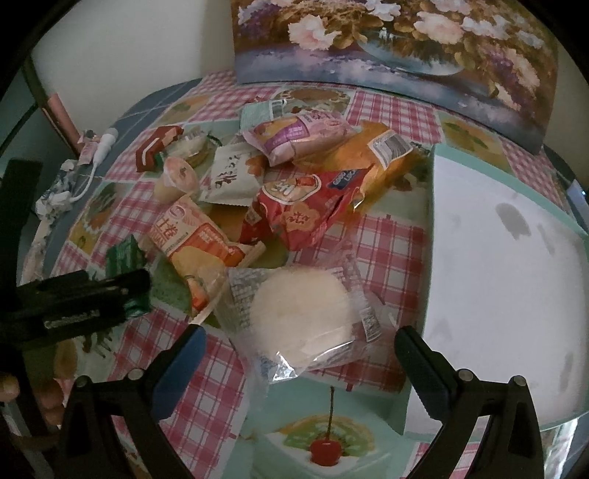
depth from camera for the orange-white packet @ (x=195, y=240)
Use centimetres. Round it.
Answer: 14 centimetres
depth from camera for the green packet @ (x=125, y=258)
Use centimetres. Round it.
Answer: 15 centimetres
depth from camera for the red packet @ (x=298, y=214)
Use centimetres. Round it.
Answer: 12 centimetres
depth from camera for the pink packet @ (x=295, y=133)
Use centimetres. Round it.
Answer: 17 centimetres
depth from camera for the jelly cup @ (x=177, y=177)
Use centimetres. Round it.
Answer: 18 centimetres
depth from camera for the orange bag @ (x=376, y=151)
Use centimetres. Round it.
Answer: 14 centimetres
